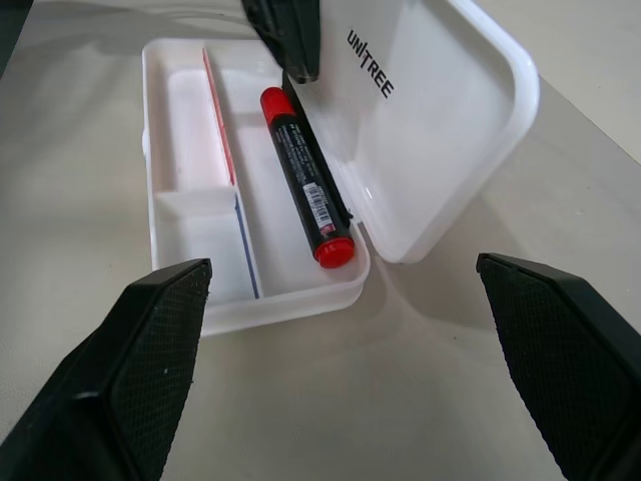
What distance separates pixel (522, 302) from the camera?
Answer:
83 millimeters
Which one is closer up, pixel (557, 280) or the red marker near (302, 175)?
Answer:
Pixel (557, 280)
Say the depth of pixel (525, 356).
Answer:
81 millimeters
Could you estimate how far pixel (236, 224) is from the camera?
Answer:
185 millimeters
Who's farther from the camera here, pixel (304, 267) or pixel (125, 330)?
Answer:
Pixel (304, 267)
depth of pixel (554, 438)
Answer:
72 millimeters
What's the spatial distance between pixel (304, 267) and the red marker near (302, 175)?
Answer:
43 millimeters
dist pixel (236, 224) to pixel (125, 330)?
Answer:
125 millimeters
